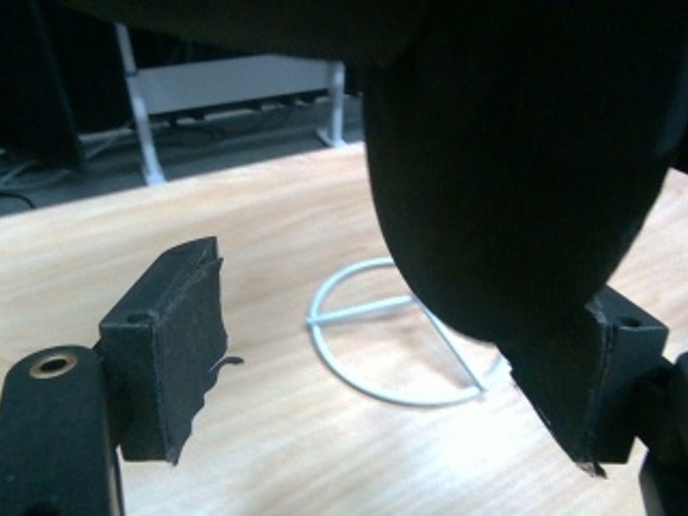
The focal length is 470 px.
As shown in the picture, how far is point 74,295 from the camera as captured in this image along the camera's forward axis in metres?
0.33

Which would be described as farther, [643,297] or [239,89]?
[239,89]

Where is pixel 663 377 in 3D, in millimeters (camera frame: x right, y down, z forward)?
(49, 18, 74)

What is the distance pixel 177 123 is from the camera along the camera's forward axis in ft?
6.15

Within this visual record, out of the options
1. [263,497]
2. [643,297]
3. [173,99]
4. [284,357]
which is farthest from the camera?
[173,99]

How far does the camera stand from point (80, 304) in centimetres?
32.5

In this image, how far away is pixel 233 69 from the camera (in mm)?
1553

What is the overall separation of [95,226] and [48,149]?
51.97 inches

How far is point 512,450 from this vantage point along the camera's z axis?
0.830 ft

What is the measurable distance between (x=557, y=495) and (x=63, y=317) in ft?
1.05

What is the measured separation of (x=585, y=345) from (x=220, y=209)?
1.289 feet

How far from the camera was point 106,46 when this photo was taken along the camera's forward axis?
1.52 meters

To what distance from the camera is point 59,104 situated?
1.33 meters

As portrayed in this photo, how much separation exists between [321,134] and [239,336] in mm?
1699

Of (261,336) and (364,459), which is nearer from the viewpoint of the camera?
(364,459)

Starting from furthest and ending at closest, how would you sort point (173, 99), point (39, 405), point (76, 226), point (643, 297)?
point (173, 99), point (76, 226), point (643, 297), point (39, 405)

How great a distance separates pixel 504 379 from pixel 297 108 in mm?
2012

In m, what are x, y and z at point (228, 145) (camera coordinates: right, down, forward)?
(-0.454, -0.443, 1.808)

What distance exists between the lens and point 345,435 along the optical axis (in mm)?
255

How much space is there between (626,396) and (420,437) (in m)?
0.20

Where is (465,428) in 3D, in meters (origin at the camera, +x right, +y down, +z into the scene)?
(0.067, 0.095, 0.262)

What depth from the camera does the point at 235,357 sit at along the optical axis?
0.29 m
